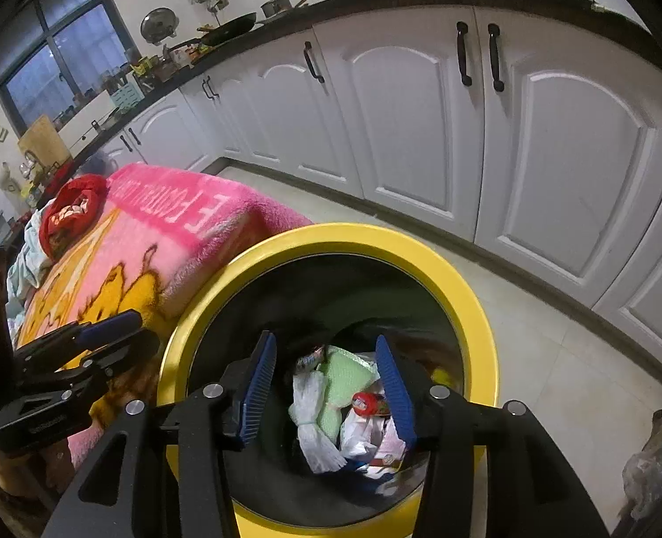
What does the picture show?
A two-jawed gripper with blue pads is held over a yellow-rimmed bin of trash in a kitchen, beside a pink patterned blanket and white cabinets.
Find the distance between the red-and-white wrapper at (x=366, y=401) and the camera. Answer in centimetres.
30.0 cm.
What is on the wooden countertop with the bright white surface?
The countertop is dark, with a pan on it.
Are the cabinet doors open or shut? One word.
Shut
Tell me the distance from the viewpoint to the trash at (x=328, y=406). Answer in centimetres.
32.3 cm.
